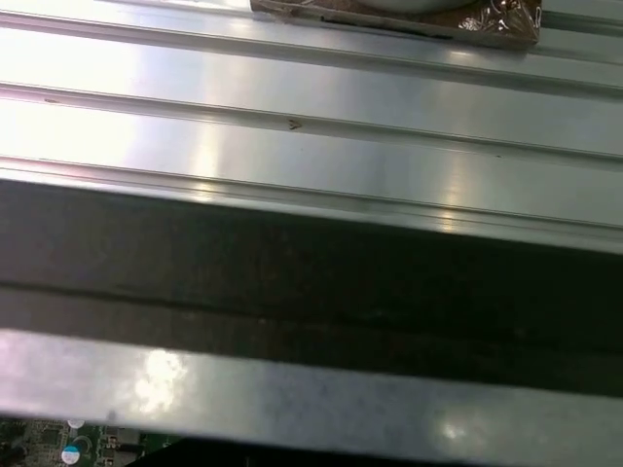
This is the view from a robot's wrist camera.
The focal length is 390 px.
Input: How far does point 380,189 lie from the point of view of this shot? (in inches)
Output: 8.2 inches
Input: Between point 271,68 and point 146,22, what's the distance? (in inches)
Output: 2.9 inches
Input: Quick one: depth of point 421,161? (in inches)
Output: 8.3 inches
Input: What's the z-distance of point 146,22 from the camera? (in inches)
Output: 8.3 inches
